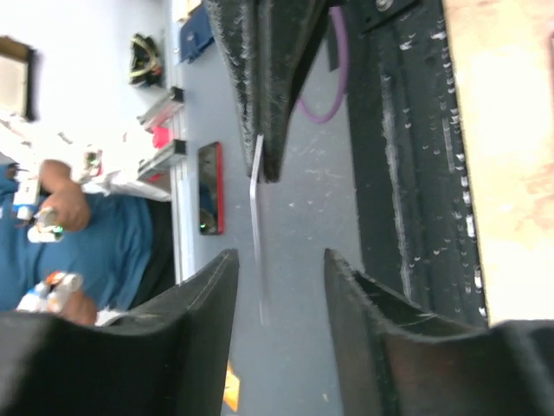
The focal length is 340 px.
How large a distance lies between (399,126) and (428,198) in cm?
7.4

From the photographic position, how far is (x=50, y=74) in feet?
6.83

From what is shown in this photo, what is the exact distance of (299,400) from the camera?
426 mm

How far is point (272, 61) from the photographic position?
0.364 ft

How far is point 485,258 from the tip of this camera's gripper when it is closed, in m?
0.20

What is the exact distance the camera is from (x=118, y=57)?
229.6 cm

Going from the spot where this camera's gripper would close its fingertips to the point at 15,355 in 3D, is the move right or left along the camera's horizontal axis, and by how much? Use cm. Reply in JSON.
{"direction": "left", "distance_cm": 2.4}

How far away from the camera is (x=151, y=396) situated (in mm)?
61

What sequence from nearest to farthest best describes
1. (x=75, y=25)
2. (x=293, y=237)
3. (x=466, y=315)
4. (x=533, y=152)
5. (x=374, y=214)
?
(x=533, y=152) → (x=466, y=315) → (x=374, y=214) → (x=293, y=237) → (x=75, y=25)

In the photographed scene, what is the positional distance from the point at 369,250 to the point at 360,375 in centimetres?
27.2

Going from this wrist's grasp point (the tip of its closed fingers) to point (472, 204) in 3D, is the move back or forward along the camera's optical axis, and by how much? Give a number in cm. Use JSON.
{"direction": "forward", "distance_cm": 12.7}

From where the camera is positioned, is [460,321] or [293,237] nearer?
[460,321]

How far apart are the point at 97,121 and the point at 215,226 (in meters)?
2.07

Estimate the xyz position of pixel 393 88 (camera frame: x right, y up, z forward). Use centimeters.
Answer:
(10.6, 12.0, 32.7)

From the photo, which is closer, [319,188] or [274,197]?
[319,188]

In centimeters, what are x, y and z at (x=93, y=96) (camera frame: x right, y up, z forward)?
(-124.1, 76.2, 220.3)

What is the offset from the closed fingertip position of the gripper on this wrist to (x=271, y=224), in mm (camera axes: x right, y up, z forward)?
(-16, 3, 319)

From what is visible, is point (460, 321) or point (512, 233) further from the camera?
point (460, 321)

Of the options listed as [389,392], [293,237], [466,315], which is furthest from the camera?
[293,237]

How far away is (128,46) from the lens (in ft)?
7.66

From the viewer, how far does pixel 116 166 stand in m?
0.81

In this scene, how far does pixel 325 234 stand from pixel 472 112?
7.49 inches

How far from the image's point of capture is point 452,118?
0.29 m

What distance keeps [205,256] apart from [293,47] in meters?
0.54

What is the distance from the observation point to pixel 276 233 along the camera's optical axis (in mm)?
460

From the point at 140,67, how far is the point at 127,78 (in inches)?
4.71

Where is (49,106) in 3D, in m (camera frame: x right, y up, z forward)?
(-1.443, 0.660, 2.074)
